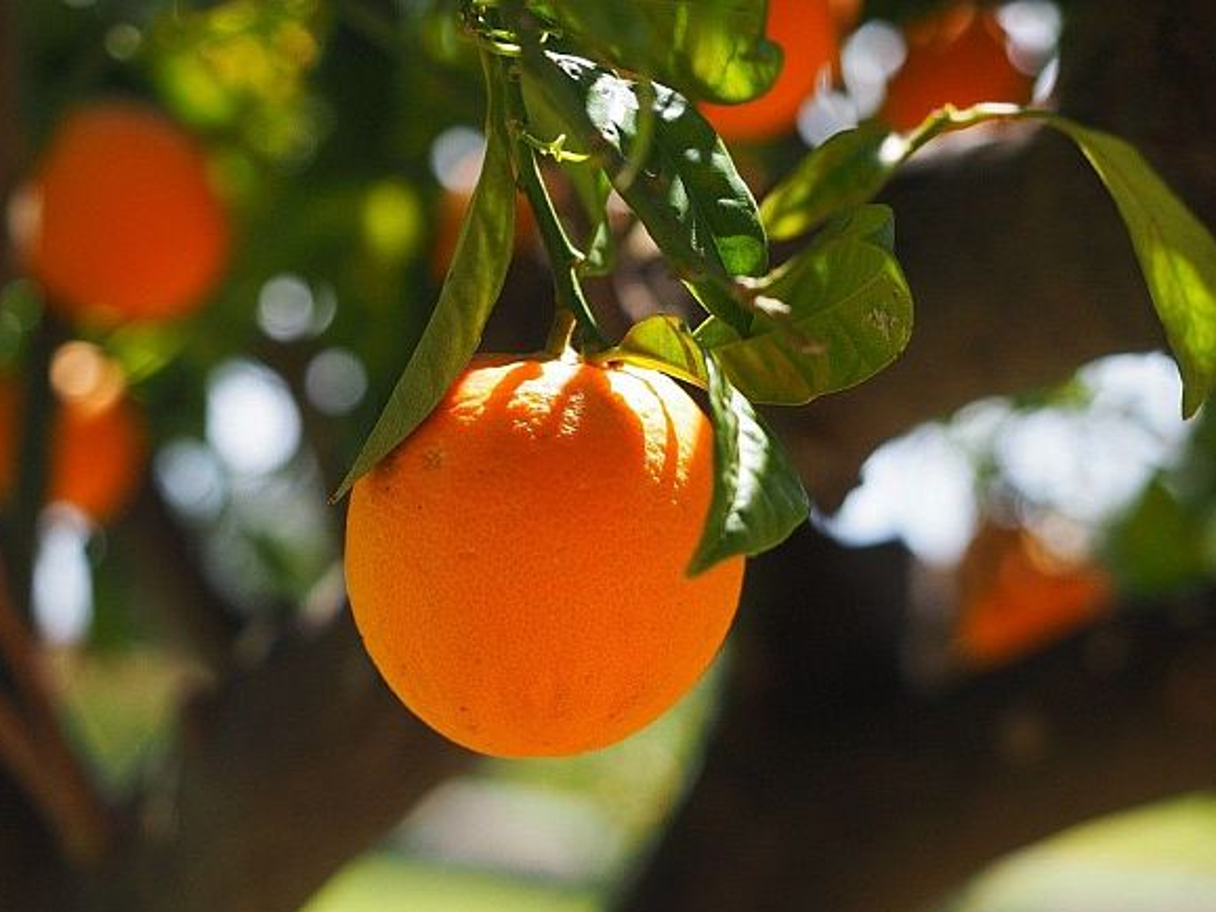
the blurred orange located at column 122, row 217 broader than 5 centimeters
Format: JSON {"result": true}
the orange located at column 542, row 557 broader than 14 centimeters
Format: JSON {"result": false}
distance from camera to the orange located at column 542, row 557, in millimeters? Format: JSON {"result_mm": 510}
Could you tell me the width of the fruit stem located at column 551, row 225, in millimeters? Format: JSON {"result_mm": 4}
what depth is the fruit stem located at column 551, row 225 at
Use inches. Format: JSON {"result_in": 20.4}
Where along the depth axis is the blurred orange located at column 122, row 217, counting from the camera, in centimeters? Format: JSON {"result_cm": 102.4}
